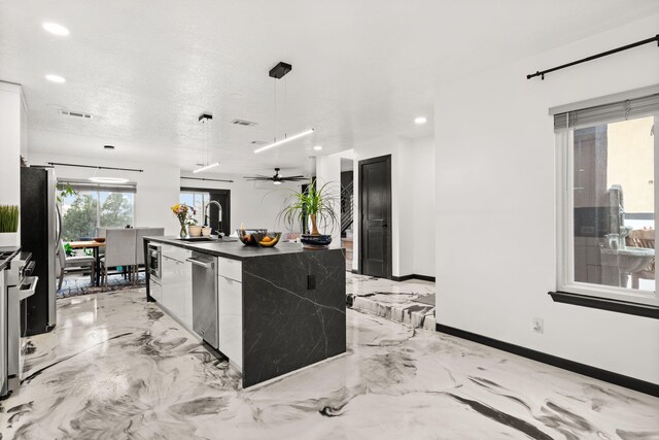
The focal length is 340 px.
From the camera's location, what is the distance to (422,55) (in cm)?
284

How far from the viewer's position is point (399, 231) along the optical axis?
5.55m

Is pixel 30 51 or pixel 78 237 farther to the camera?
pixel 78 237

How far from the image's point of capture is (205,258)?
9.37 ft

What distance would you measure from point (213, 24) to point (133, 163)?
6585 millimetres

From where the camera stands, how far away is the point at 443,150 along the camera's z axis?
11.3ft

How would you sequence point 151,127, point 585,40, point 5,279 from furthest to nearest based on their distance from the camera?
point 151,127 > point 585,40 > point 5,279

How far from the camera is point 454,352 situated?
9.59ft

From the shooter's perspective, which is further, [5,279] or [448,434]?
[5,279]

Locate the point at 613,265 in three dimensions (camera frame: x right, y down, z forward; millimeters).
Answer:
(2128, 340, 2561)

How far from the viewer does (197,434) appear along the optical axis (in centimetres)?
182

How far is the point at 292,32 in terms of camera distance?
8.16 ft

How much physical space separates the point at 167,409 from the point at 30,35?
2.80m

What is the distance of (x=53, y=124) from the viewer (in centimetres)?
479

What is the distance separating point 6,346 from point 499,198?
3756 mm

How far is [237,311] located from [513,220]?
7.75 ft

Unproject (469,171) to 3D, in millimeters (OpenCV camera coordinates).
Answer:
(1317, -457, 3223)

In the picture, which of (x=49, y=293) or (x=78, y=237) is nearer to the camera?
(x=49, y=293)

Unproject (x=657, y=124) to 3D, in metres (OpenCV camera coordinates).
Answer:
(2.20, -0.64, 2.29)

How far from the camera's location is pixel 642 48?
2285 millimetres

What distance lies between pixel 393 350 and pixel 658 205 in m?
2.16

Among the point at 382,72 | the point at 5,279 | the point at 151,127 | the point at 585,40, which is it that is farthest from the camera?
the point at 151,127

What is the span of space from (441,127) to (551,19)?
1.27 meters
